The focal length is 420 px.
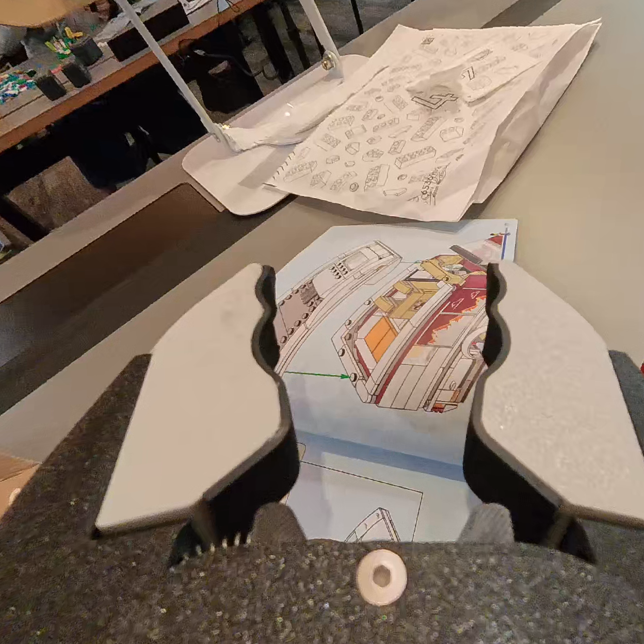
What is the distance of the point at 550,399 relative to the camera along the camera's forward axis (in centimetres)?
7.3

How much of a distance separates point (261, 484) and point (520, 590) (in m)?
0.04

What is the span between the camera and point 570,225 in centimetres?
22.0

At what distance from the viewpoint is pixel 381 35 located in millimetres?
459

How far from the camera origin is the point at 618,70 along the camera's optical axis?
27.8 cm

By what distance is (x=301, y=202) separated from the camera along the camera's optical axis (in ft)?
1.07

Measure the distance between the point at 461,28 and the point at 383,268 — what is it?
359 millimetres

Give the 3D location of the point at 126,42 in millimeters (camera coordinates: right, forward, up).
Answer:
(-568, 1289, 843)

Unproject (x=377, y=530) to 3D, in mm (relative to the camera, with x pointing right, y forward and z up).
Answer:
(24, 172, -83)

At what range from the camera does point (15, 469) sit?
0.27 meters

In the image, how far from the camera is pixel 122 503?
0.07m

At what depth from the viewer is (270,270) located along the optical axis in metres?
0.12

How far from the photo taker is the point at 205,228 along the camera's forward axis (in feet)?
1.16

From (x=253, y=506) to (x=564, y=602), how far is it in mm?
48

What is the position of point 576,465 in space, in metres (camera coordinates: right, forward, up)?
(0.041, 0.063, -0.023)

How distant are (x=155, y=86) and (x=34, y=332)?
4.736 feet
